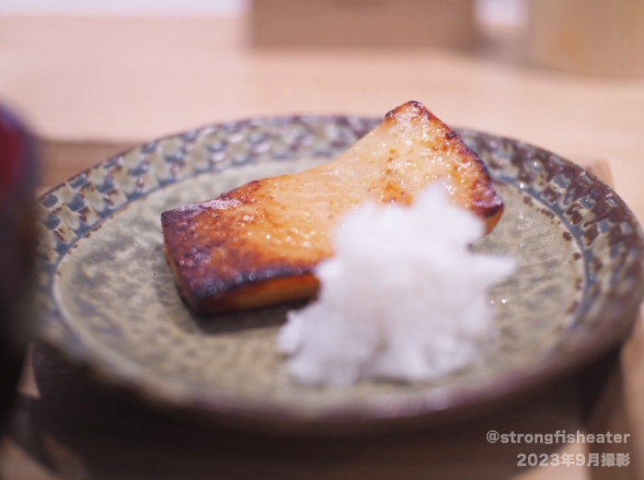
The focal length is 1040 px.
Work out how far the grilled fish fillet is from the camera's viewpoint.
0.297 m.
How far apart are the grilled fish fillet at (310, 209) and pixel (2, 293) in real space, point to point?
0.097 m.
Give me the depth of pixel (206, 406).
0.226 m.
What's nearer the camera in this picture, pixel (536, 212) or pixel (2, 293)?
Pixel (2, 293).
